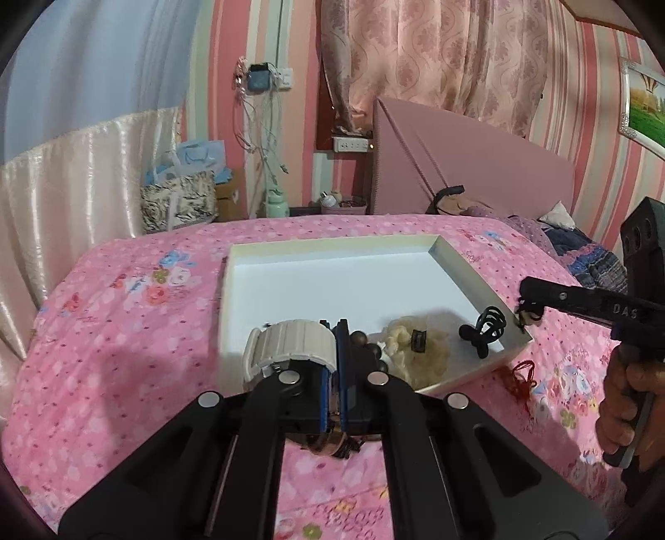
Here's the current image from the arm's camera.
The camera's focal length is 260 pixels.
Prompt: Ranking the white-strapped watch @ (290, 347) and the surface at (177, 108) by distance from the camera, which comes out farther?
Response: The more distant is the surface at (177, 108).

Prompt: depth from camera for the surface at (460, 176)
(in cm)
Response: 108.8 cm or so.

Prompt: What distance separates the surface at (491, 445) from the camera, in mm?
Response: Around 47 mm.

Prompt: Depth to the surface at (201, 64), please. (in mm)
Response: 657 mm or so.

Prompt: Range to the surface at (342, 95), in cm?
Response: Looks like 83.8 cm.

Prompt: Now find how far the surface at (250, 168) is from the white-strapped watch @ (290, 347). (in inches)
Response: Best guess: 40.6 in.

